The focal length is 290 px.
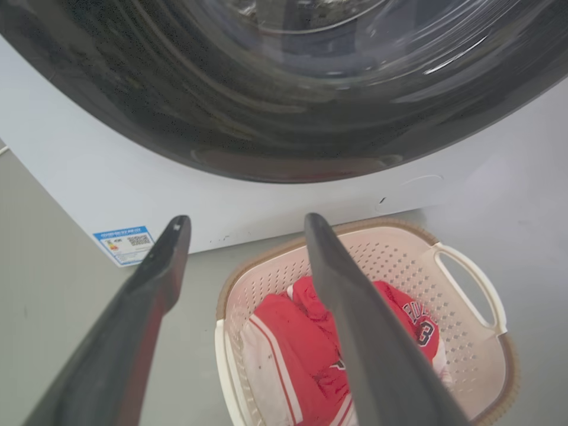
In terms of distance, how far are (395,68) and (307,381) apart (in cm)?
38.5

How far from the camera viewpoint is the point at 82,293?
0.479 meters

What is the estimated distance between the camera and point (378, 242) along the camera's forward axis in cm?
45.0

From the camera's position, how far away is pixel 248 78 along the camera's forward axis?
0.242 meters

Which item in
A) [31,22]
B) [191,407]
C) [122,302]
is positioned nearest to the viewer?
[122,302]

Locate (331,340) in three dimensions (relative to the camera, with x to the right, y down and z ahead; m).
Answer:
(0.065, 0.176, 0.412)

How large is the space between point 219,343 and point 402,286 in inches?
12.08

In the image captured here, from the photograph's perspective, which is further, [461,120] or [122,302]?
[461,120]

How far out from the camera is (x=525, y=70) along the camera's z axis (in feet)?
0.914

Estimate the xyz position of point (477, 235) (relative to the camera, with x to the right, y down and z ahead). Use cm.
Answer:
(38.5, 4.5, 61.2)

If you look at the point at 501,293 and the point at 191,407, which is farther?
the point at 501,293

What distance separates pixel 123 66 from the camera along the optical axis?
0.598ft

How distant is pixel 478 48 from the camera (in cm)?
27.0

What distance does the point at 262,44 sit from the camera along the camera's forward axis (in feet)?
0.801

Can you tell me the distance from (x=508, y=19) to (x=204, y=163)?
297mm

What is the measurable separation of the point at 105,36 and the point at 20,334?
0.530m

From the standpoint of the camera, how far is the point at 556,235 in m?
0.628

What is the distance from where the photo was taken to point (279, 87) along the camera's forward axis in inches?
10.25

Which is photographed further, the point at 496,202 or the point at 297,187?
the point at 496,202

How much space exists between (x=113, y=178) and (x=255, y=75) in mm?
187

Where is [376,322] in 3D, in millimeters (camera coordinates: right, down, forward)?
(20, 24, 67)

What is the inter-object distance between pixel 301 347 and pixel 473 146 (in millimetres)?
394

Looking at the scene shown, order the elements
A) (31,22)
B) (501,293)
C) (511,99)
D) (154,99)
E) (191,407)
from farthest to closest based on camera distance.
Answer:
1. (501,293)
2. (191,407)
3. (511,99)
4. (154,99)
5. (31,22)
